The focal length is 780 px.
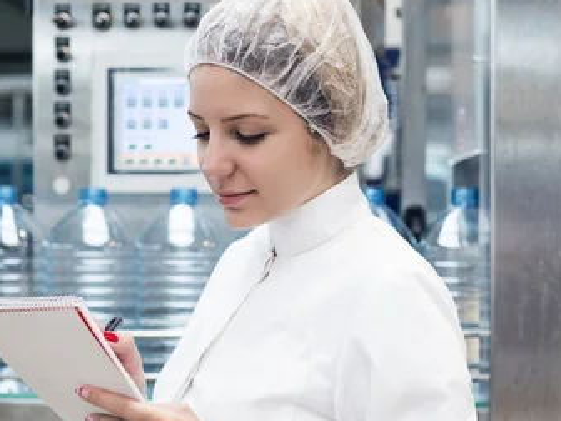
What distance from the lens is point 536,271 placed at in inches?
63.8

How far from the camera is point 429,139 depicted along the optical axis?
2.96 m

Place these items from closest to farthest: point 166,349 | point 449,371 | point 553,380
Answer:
point 449,371 → point 553,380 → point 166,349

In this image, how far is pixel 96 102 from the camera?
2.21 meters

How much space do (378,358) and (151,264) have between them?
153 centimetres

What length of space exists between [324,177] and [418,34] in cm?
166

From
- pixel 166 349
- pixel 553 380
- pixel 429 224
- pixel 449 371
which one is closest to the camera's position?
pixel 449 371

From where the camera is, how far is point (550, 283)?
63.7 inches

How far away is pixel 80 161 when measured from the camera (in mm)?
2253

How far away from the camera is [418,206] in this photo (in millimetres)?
2399

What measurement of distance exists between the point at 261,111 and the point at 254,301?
254 millimetres

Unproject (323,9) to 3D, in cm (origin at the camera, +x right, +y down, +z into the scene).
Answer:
(5, -24, 95)

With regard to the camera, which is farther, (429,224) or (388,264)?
(429,224)

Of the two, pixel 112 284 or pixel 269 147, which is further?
pixel 112 284

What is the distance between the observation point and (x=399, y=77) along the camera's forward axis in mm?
2536

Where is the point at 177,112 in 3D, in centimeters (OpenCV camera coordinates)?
(-29, -27, 218)

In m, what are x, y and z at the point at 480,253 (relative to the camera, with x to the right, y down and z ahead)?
(0.44, 0.09, 1.71)

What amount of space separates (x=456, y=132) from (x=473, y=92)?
383 mm

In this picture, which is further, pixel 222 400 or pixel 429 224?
pixel 429 224

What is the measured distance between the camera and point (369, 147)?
99cm

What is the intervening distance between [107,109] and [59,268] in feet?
1.69

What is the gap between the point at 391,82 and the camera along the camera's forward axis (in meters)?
2.50

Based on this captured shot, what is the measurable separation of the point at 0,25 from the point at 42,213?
5.71 meters
